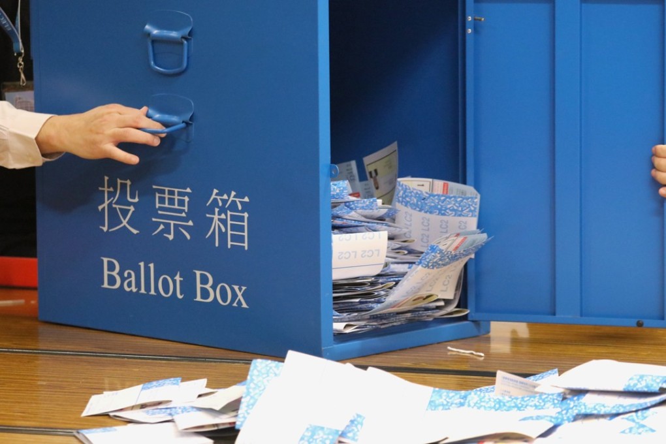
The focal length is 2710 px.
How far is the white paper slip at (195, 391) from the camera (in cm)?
385.7
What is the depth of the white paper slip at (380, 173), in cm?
446.7
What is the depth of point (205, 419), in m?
3.742
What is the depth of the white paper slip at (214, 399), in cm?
378.1
